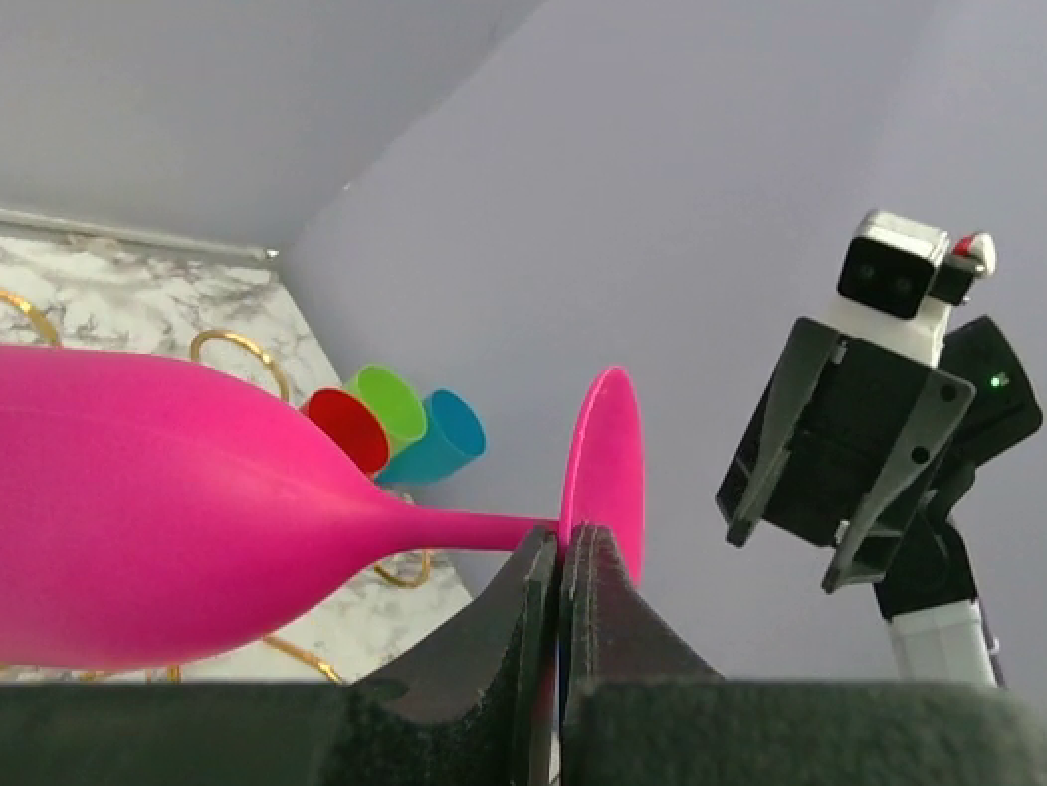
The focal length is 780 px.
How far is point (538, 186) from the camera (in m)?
0.897
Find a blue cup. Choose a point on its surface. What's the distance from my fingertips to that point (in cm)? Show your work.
Where the fingertips would meet: at (566, 541), depth ≈ 14.9 cm
Blue cup: at (452, 442), depth ≈ 82.6 cm
Ahead = object depth - fingertip depth = 82.6 - 14.9 = 67.7 cm
Right of the fingertips ≈ -15.3 cm
Down from the fingertips ≈ -2.0 cm
Straight-line distance = sqrt(ahead^2 + right^2 + down^2) = sqrt(67.7^2 + (-15.3)^2 + (-2.0)^2) = 69.4 cm
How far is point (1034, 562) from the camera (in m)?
0.759
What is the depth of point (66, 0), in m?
0.573
